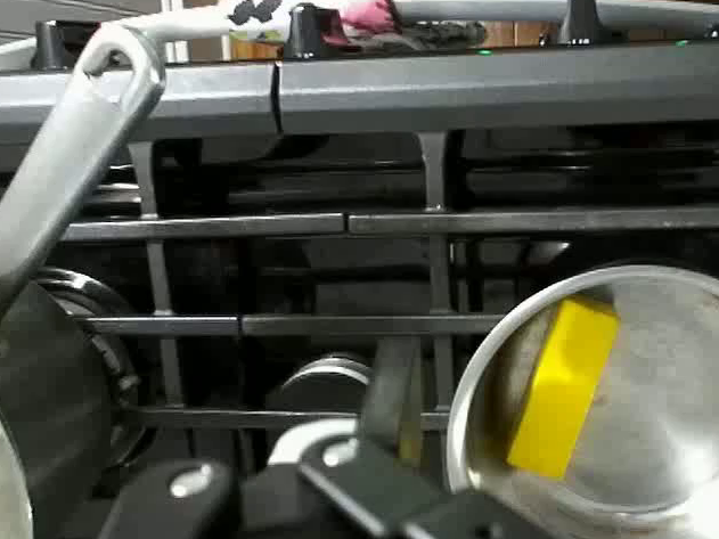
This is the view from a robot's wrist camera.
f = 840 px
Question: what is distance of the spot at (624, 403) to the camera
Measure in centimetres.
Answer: 39.4

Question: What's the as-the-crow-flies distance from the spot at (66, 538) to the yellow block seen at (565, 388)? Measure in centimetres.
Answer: 33.7

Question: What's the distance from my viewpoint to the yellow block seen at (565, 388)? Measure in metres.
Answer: 0.368

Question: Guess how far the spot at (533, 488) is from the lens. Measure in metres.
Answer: 0.393

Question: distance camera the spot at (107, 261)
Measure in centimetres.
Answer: 49.8

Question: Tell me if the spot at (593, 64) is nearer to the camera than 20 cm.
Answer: No

